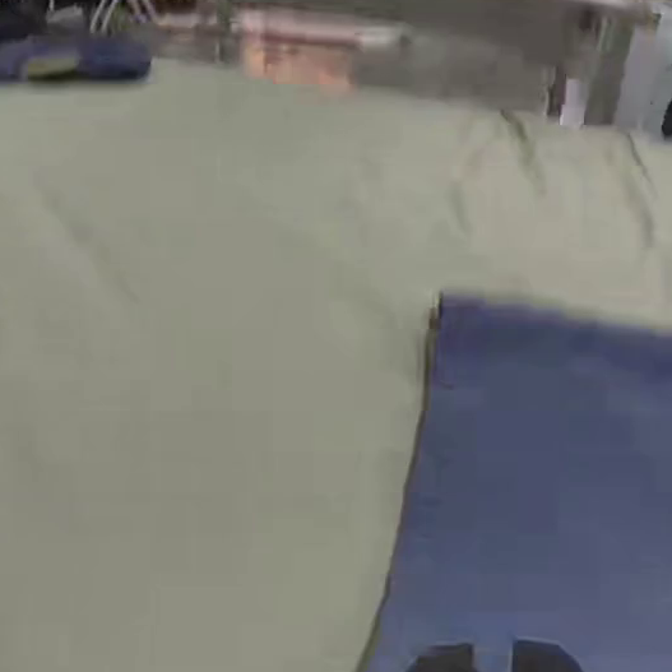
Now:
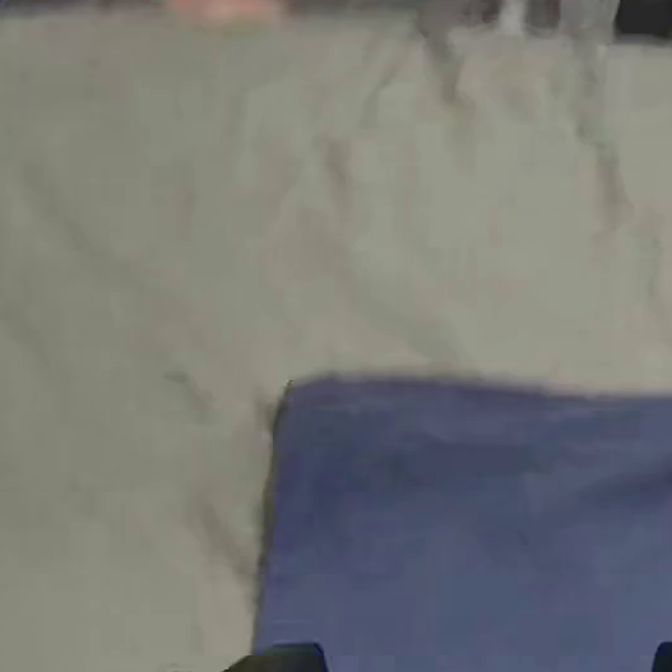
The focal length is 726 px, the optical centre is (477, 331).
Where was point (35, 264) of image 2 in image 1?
[237, 230]
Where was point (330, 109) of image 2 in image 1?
[439, 164]
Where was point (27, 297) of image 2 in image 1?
[236, 247]
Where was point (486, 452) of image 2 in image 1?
[551, 359]
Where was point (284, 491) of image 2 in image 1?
[427, 361]
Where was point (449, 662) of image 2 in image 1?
[526, 452]
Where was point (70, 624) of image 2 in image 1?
[289, 412]
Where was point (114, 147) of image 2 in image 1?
[280, 168]
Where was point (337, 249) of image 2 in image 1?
[452, 247]
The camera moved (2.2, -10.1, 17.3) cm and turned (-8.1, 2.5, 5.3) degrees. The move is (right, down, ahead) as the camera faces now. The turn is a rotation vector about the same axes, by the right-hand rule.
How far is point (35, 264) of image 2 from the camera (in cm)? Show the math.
Match in image 1: (237, 230)
Lens distortion: too large to triangulate
Estimated depth ≈ 35.6 cm
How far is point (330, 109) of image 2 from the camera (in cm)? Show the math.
Match in image 1: (439, 164)
Lens distortion: too large to triangulate
Estimated depth ≈ 55.5 cm
